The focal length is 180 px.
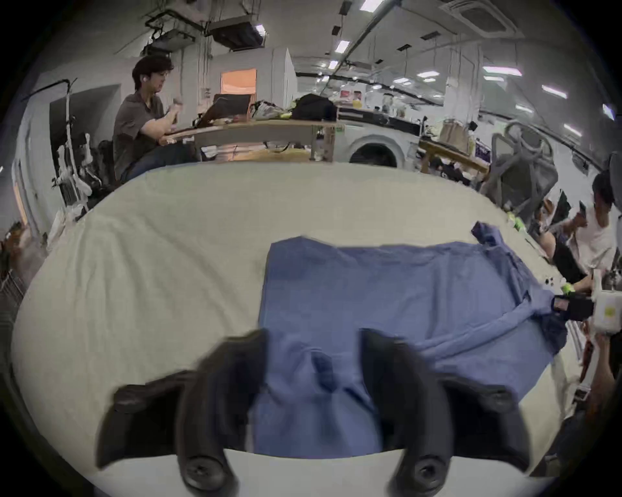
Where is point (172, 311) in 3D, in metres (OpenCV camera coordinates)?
(-0.166, 0.075, 0.173)

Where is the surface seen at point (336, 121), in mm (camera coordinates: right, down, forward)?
(151, -760, 925)

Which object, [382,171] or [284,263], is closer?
[284,263]

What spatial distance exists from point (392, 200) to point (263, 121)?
712 millimetres

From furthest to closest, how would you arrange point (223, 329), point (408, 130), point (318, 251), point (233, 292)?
point (408, 130) > point (318, 251) > point (233, 292) > point (223, 329)

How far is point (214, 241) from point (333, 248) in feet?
0.630

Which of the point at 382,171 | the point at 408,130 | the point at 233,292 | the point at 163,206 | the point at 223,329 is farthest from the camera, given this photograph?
the point at 408,130

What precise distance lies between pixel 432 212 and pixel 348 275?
0.400m

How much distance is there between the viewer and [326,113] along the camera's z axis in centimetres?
87.4

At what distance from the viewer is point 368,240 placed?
31.3cm

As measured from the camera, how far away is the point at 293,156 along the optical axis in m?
1.246

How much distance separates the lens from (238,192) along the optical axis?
441 millimetres

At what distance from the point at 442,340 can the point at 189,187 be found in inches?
26.79

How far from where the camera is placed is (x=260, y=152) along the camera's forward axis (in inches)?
54.63

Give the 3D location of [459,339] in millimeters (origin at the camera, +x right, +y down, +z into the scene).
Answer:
(177, 109, 156)

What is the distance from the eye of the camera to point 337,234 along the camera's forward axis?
0.321m

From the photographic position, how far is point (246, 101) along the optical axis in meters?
0.961

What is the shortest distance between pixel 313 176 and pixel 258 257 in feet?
1.367

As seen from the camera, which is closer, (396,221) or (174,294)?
(174,294)

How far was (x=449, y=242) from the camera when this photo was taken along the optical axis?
33.2 cm

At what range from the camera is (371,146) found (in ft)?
3.416

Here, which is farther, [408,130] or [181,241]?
[408,130]

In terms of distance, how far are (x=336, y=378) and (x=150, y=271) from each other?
287 millimetres
